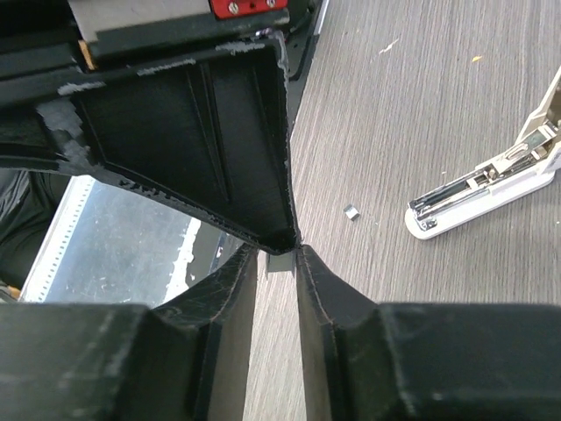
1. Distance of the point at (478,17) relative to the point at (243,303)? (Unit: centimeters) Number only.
35.5
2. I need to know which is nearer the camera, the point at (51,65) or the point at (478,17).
point at (51,65)
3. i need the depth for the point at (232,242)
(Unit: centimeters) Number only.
39.7
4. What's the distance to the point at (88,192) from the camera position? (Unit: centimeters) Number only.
67.9
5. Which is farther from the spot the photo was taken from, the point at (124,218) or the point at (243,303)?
point at (124,218)
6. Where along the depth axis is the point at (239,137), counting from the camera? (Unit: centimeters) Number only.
11.3
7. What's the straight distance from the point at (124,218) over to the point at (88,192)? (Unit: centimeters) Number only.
18.7
